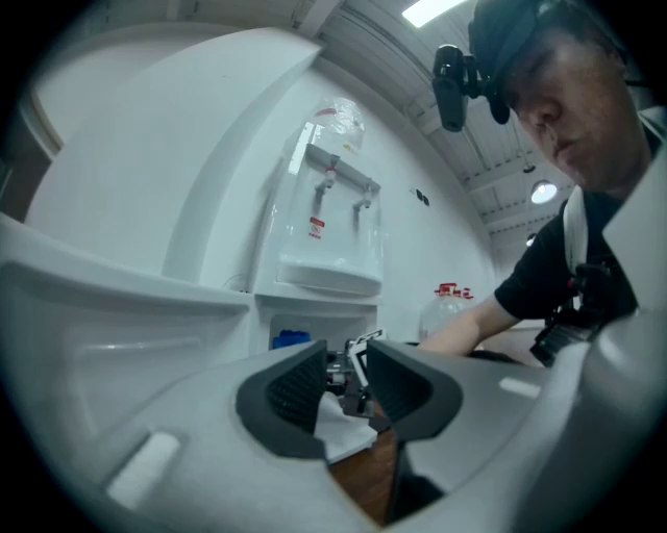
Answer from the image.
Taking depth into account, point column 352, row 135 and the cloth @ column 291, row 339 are 0.661 m apart.
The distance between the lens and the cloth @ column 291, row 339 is 0.274 m.
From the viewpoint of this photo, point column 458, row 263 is 1.409 m away.
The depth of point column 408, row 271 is 0.905 m.
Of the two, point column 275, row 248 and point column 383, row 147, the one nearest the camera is point column 275, row 248.
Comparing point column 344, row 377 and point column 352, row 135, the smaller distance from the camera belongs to point column 344, row 377.
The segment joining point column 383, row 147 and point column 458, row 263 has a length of 1.335 m.
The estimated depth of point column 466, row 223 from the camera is 1.839 m.
